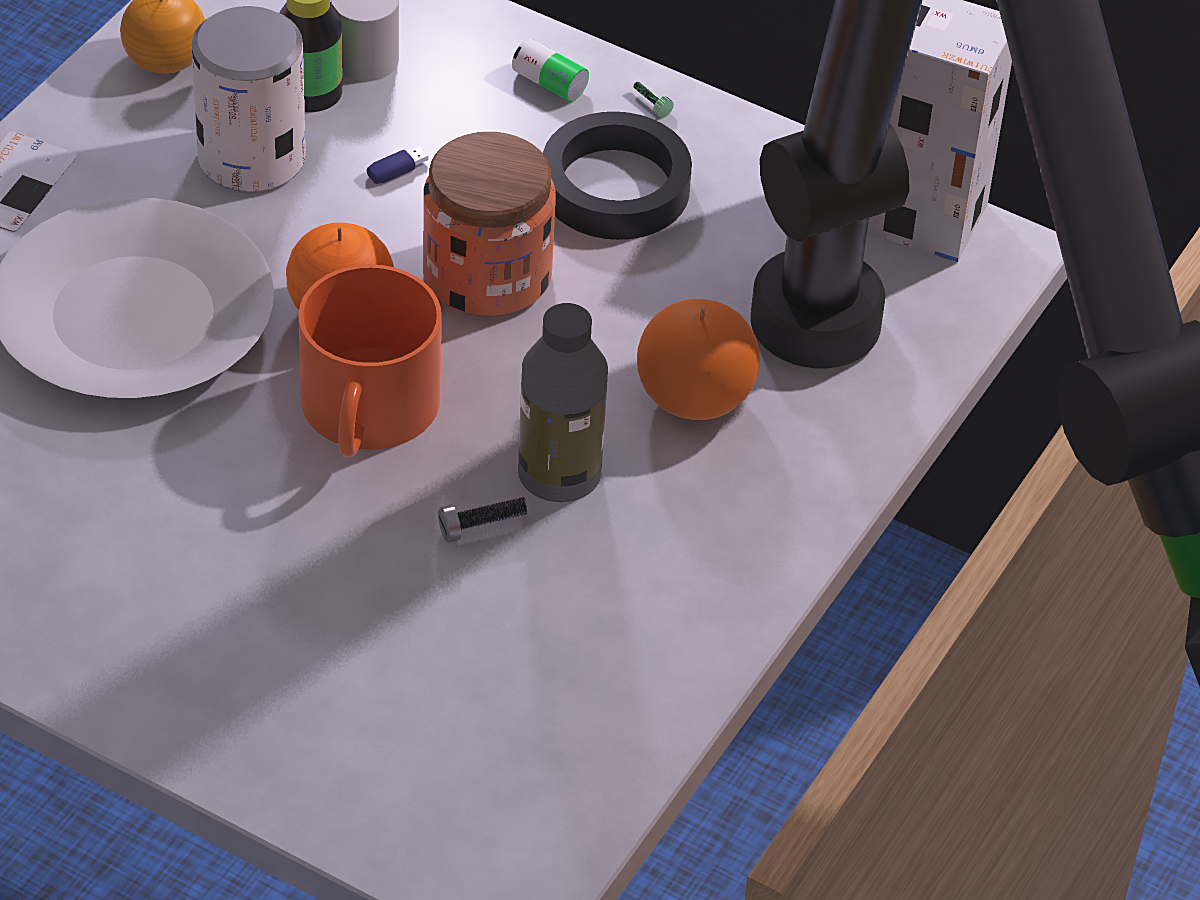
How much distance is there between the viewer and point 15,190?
2.421 metres

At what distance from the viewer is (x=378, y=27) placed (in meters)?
2.479

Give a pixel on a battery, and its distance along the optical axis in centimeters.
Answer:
(550, 69), 249.6 centimeters

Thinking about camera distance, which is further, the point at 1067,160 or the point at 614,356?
the point at 614,356

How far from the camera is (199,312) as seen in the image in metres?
2.346

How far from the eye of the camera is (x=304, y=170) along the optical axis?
2.448 metres

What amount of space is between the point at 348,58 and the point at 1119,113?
79.8cm

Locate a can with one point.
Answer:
(249,98)

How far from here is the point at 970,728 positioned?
205.1 cm

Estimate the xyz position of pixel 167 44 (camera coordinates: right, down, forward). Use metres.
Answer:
(-0.301, -0.282, 2.470)

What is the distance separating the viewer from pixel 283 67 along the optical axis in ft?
7.739

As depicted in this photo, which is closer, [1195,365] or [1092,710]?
[1195,365]

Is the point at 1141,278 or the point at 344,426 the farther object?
the point at 344,426

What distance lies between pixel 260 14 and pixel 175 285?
193 mm

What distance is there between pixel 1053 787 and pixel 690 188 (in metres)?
0.479

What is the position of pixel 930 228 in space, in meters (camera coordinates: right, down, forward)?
(0.224, -0.150, 2.402)

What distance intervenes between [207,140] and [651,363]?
14.34 inches

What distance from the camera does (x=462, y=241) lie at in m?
2.307

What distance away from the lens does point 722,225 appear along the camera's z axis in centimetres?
243.0
